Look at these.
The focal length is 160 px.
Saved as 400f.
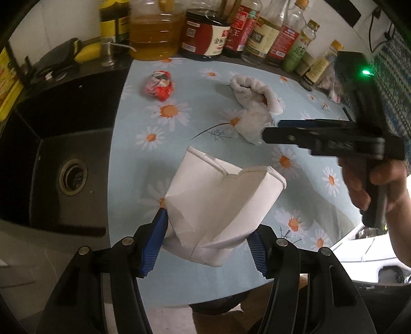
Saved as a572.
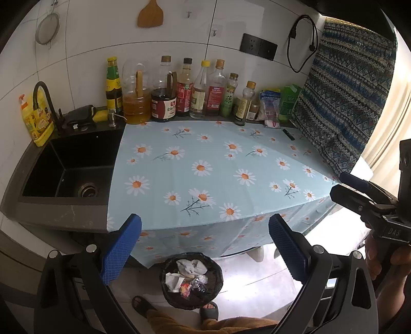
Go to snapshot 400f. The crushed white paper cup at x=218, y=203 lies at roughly 100 mm from the camera.
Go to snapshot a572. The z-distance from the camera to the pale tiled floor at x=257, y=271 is 1023 mm.
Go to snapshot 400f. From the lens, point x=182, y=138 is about 206 mm away.
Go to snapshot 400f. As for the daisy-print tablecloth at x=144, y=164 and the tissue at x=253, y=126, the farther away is the tissue.
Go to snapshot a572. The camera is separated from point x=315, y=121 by 629 mm.
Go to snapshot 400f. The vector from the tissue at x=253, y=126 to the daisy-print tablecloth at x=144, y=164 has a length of 157 mm.
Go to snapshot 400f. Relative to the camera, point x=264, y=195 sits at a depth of 93 mm.
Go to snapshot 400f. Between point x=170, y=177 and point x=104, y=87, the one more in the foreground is point x=170, y=177.
